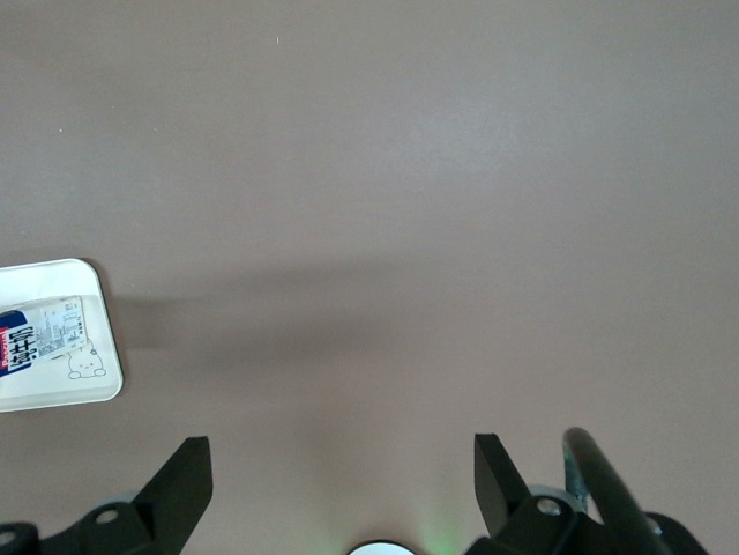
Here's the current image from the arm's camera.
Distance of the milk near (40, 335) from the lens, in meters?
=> Roughly 0.569 meters.
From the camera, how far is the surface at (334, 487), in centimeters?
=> Roughly 70.2 centimeters.
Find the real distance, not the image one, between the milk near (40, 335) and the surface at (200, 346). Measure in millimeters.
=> Roughly 197 millimeters.
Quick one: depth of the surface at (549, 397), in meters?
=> Roughly 0.654 meters.
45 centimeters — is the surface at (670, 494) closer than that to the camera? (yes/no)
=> No.
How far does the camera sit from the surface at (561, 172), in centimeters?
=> Roughly 59.3 centimeters.
